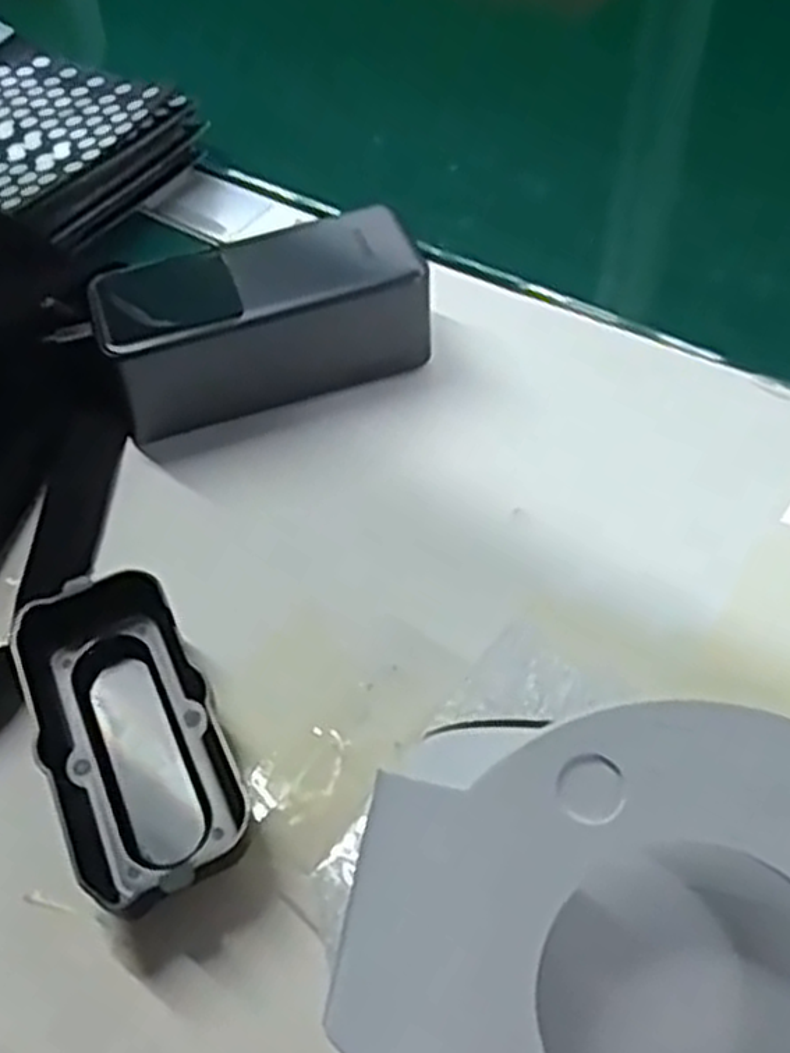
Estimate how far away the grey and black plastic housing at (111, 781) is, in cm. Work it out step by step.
Endpoints: (73, 581), (174, 892)
True size ≈ 10.2 cm
Size in the image = √((174 - 73)² + (892 - 581)²) = 327 px
Focal length ≈ 1030 px
Distance = focal length × true size / size in the image = 1030 × 10.2 / 327 = 32.1 cm
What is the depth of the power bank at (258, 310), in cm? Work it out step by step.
Endpoints: (108, 360), (429, 272)
True size ≈ 13.6 cm
Size in the image = √((429 - 108)² + (360 - 272)²) = 333 px
Distance = focal length × true size / size in the image = 1030 × 13.6 / 333 = 42.1 cm
